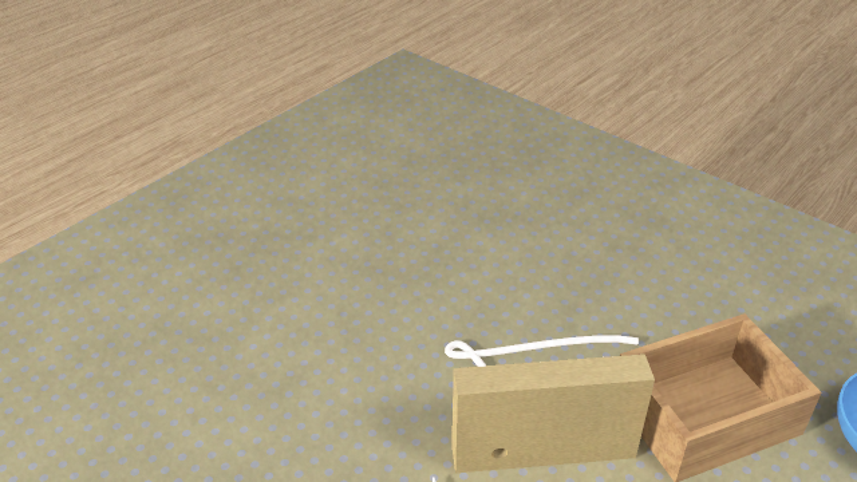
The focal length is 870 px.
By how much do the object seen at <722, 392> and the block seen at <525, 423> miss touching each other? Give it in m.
0.009 m
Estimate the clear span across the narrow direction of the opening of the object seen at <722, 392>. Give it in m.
0.086 m
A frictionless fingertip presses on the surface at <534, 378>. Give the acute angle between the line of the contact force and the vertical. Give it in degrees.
0°
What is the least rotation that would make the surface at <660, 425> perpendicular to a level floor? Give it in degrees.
0°
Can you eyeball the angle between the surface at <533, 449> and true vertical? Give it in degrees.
0°
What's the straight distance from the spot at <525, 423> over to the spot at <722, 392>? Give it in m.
0.206 m
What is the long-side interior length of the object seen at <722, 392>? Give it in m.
0.117 m
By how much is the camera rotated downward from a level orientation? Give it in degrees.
40°
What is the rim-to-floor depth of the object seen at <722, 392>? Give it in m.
0.048 m
